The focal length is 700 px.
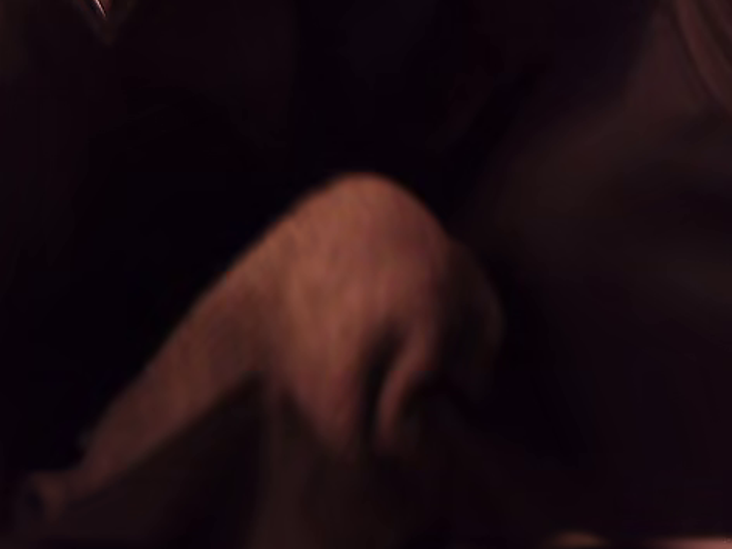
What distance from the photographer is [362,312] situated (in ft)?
0.401

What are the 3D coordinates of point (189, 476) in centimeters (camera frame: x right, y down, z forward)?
(-2.3, 2.6, 9.2)

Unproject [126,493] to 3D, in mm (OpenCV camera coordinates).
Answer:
(-30, 27, 87)

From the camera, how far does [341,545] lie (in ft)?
0.361

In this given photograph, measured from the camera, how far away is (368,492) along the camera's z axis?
0.113 m

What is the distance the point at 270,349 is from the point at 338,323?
0.013 m

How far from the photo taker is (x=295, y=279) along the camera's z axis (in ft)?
0.411

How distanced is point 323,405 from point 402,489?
18 mm

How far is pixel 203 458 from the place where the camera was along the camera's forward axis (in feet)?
0.317

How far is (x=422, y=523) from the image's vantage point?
112mm

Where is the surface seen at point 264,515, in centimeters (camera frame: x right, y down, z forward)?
(-1.5, 3.6, 10.5)

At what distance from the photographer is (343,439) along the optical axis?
115 millimetres

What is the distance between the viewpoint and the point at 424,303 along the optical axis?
0.408 ft

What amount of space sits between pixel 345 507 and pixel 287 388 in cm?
2.1

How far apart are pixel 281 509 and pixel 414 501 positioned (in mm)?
21

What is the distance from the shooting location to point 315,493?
111mm
